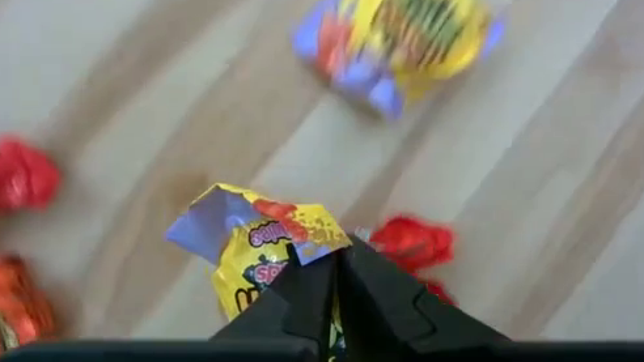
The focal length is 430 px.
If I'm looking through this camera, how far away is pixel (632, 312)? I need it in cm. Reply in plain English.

Pixel (632, 312) lies at roughly 24.9 centimetres from the camera.

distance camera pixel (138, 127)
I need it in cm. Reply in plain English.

From the viewpoint of this photo, pixel (138, 127) is 18.8 centimetres away.

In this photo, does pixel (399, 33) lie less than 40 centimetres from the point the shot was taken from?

yes

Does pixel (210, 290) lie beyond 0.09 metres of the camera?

yes

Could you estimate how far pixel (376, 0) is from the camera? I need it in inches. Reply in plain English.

Pixel (376, 0) has a depth from the camera of 7.6 inches.

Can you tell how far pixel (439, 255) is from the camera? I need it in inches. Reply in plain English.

Pixel (439, 255) appears at a camera distance of 8.1 inches.

